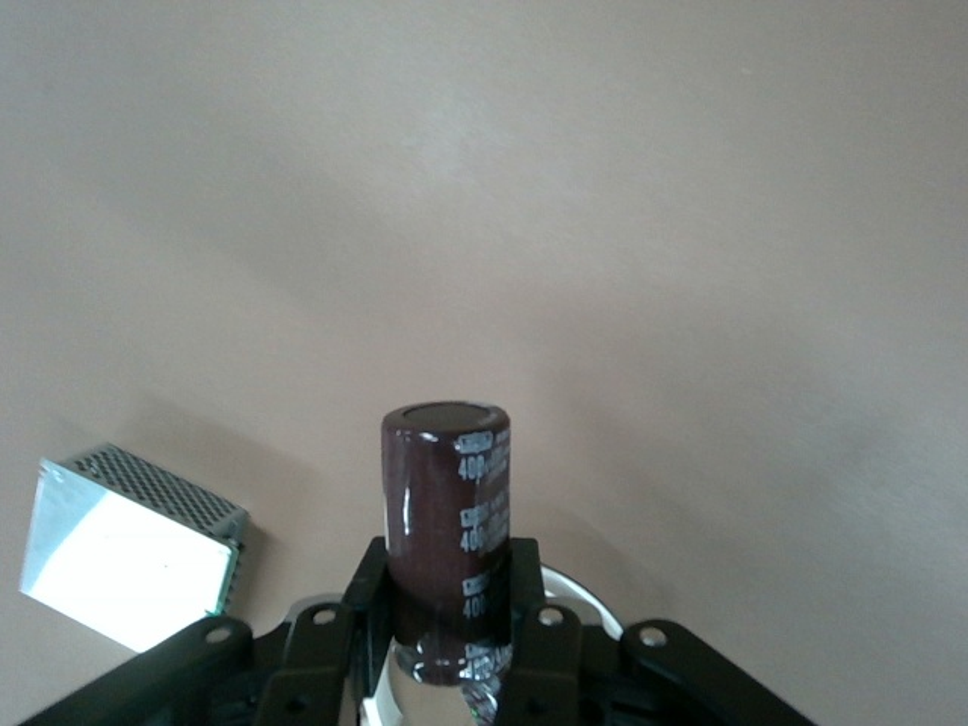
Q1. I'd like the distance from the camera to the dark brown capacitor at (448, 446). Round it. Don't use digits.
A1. thirteen centimetres

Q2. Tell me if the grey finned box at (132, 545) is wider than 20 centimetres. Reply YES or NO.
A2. NO

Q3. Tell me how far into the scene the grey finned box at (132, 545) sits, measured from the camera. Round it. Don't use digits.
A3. thirty-four centimetres

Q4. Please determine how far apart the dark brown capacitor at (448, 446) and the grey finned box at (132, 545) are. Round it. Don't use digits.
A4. thirty-one centimetres

